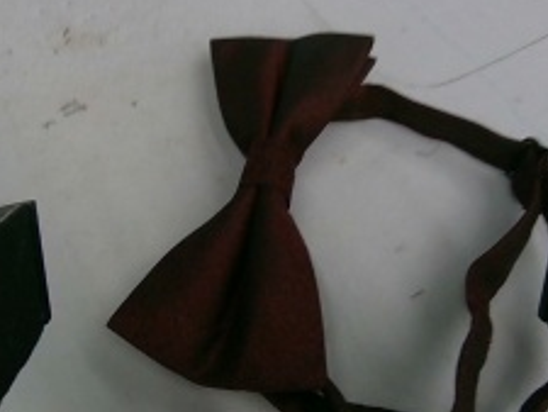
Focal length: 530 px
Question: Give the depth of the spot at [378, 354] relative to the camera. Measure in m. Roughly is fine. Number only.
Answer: 0.15

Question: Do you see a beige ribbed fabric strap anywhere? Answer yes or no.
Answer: no

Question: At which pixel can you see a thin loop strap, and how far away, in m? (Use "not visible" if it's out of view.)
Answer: [485, 274], 0.16 m

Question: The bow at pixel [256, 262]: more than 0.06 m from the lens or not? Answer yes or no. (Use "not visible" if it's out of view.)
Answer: yes

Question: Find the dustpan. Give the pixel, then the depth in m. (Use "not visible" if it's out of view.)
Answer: not visible

